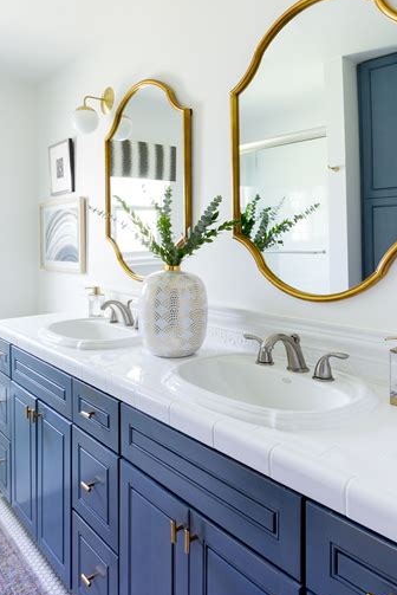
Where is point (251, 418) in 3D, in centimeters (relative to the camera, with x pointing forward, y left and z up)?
(97, -11, -26)

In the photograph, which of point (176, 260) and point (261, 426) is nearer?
point (261, 426)

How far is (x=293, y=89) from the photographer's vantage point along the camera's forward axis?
1452 millimetres

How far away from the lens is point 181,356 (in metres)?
1.53

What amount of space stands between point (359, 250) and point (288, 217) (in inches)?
11.2

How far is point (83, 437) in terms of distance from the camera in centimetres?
145

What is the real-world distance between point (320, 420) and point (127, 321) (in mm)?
1260

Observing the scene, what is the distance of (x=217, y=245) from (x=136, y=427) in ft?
2.73

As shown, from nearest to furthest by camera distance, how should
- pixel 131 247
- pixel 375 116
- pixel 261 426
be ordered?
pixel 261 426 → pixel 375 116 → pixel 131 247

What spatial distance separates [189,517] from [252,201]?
1062mm

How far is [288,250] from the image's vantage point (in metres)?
1.51

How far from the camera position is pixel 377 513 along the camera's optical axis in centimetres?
70

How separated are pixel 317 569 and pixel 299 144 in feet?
3.91

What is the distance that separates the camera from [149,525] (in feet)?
3.82

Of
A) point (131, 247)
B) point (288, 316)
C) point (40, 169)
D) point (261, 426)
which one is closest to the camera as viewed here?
point (261, 426)

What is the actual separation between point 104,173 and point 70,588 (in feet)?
6.30

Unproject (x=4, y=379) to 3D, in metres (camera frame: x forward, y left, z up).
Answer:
(2.06, 0.93, -0.39)

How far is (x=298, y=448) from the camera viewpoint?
853 mm

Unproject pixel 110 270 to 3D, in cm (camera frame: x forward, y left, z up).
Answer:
(239, 49, 15)

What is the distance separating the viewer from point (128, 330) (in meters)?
1.97

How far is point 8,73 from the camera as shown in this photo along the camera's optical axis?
282cm

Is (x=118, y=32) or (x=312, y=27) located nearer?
(x=312, y=27)

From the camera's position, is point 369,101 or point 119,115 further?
point 119,115
